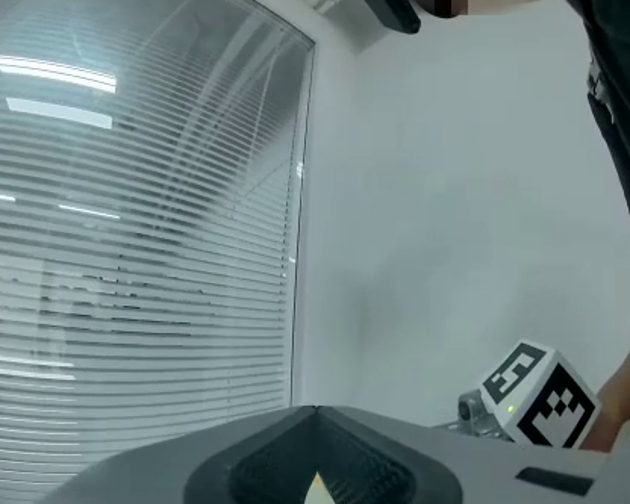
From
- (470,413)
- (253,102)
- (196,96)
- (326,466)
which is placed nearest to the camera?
(326,466)

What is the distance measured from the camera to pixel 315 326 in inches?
23.93

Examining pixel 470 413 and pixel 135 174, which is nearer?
pixel 470 413

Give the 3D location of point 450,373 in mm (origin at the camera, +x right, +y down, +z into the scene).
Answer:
(287, 246, 390)

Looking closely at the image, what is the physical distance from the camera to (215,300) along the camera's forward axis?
48.4cm

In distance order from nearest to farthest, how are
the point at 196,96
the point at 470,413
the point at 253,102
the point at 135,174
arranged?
the point at 470,413 < the point at 135,174 < the point at 196,96 < the point at 253,102

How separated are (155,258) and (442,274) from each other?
0.607 meters

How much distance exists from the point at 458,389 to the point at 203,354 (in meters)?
0.549

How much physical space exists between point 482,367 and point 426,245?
29.4 centimetres

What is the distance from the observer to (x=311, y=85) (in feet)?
2.791

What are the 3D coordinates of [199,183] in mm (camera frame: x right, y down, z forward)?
(-273, -168, 517)

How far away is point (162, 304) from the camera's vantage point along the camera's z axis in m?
0.400

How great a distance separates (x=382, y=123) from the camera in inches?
27.37

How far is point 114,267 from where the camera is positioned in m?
0.354

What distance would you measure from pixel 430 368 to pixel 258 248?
50.9cm

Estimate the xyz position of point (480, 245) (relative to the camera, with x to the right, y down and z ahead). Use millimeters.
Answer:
(358, -25, 433)

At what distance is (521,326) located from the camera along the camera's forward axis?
338mm

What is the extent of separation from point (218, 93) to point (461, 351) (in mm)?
909

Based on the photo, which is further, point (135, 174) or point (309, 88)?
point (309, 88)

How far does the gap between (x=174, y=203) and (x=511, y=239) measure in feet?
2.386

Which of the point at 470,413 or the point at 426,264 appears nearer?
the point at 470,413

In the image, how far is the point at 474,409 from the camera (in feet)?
0.433

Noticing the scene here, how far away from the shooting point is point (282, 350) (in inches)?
22.59
